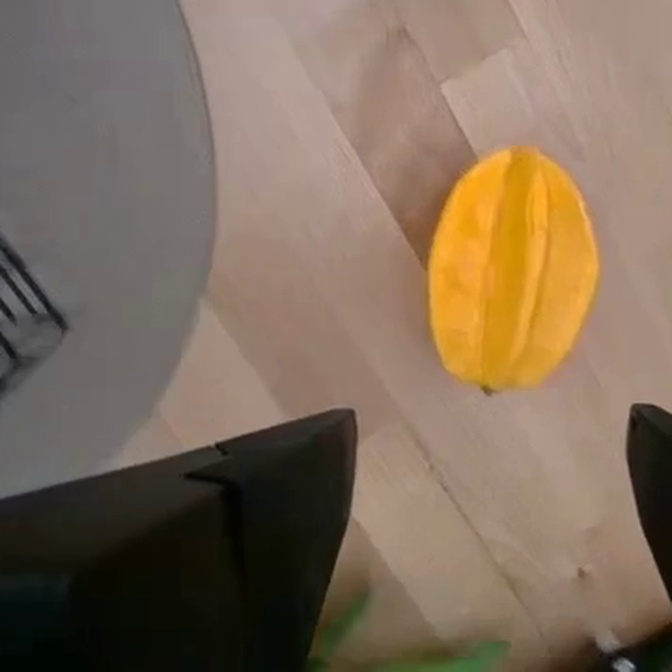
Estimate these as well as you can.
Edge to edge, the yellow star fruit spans 2.8 in.
